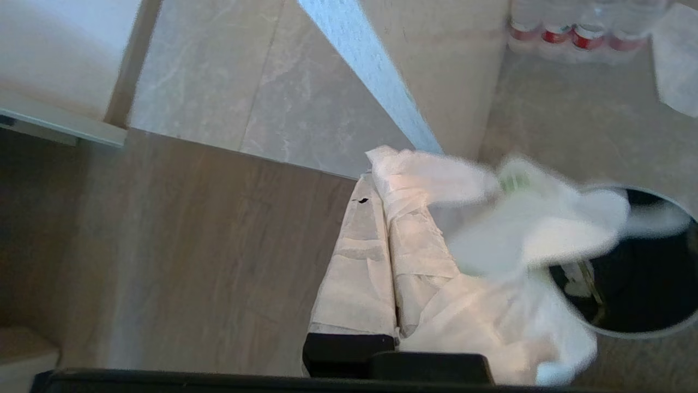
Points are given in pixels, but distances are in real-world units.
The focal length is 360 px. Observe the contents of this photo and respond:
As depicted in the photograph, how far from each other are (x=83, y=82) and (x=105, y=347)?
928 millimetres

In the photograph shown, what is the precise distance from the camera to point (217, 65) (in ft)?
4.009

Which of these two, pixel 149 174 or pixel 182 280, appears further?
pixel 149 174

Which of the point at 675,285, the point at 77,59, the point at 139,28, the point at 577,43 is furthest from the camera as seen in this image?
the point at 139,28

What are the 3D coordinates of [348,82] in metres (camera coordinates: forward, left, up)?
(1.005, 0.001, 0.339)

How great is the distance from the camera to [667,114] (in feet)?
2.329

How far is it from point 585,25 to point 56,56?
1497 mm

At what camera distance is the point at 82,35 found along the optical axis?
1.194 m

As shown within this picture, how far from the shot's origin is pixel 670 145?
0.700 metres

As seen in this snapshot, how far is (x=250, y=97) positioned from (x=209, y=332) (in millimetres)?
739

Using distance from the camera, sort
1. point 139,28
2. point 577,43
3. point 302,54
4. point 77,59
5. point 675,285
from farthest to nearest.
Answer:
point 139,28
point 77,59
point 302,54
point 577,43
point 675,285

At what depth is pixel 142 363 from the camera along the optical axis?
1.123 meters

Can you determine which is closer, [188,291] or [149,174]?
[188,291]

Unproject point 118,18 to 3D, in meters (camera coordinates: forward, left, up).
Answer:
(1.280, 0.844, 0.668)

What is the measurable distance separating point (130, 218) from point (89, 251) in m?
0.236

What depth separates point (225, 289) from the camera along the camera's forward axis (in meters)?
1.058

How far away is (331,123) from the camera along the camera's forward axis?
1.004 metres

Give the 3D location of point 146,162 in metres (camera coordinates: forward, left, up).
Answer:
(1.278, 0.735, 0.139)

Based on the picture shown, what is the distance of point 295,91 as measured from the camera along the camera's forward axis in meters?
1.072

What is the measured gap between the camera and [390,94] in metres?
0.351

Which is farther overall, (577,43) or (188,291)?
(188,291)

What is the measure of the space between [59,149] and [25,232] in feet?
1.245

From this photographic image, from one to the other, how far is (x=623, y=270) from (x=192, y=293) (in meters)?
1.118
